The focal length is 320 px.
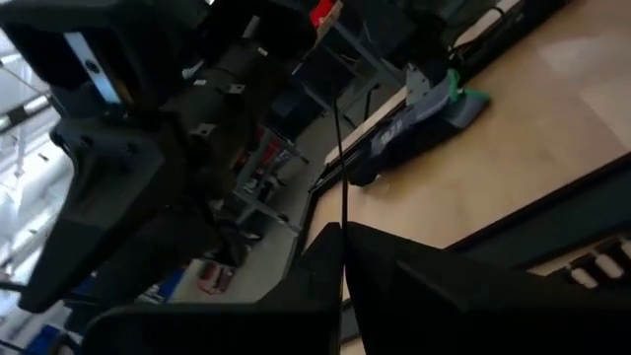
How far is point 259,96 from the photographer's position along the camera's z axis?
0.722ft

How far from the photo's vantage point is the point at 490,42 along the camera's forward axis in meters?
0.46

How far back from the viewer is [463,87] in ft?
1.60

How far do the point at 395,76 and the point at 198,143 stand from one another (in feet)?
10.42

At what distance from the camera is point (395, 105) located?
0.64 m

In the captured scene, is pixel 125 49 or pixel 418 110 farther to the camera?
pixel 418 110

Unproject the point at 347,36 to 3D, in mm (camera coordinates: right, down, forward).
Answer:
(238, -1139, 2529)

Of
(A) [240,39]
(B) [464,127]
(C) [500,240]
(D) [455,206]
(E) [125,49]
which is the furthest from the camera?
(B) [464,127]

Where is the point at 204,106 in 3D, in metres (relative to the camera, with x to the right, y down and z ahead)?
(-0.065, -0.043, 0.184)

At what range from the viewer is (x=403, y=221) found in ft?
1.35

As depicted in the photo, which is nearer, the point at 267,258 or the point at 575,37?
the point at 575,37

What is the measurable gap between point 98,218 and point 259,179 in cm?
400.7

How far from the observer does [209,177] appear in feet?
0.62

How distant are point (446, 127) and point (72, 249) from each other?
0.42 meters

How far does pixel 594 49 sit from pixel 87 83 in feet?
1.43

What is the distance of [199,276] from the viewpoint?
3951 millimetres

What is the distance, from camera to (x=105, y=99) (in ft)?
0.46
